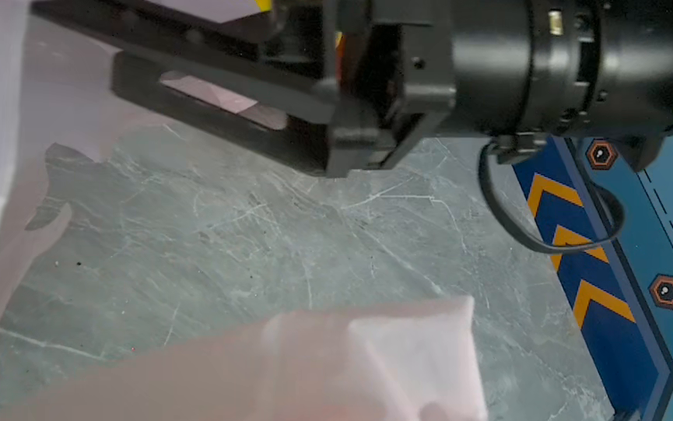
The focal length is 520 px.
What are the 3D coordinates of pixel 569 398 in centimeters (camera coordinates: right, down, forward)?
(27.0, 20.4, 57.8)

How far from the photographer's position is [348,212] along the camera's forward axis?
473 millimetres

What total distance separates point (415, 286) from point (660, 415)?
0.440 metres

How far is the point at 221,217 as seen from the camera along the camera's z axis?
0.394 metres

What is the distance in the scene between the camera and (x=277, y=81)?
120mm

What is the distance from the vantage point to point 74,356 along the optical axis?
12.19 inches

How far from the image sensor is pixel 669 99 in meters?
0.152

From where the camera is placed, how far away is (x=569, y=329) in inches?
25.19

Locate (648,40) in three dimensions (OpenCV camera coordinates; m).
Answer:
(0.098, -0.050, 0.145)

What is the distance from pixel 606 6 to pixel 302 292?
30.8 centimetres

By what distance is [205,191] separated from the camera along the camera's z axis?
0.393 m

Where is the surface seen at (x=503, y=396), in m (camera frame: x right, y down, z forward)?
(0.166, 0.171, 0.506)

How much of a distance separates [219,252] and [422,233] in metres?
0.219

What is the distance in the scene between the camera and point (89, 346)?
1.035ft

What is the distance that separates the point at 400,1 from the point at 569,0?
0.064 meters

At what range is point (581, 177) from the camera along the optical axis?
2.342 feet
